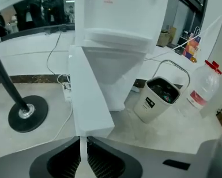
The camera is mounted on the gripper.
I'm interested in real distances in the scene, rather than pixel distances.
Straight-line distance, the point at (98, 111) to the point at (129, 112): 0.534 m.
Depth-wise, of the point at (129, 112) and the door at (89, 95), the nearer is the door at (89, 95).
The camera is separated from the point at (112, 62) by 0.373 m.
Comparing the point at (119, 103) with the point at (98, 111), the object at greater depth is the point at (119, 103).
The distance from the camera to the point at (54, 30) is 0.465 m.
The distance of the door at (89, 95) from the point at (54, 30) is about 0.647 m.
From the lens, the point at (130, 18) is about 0.259 m away.
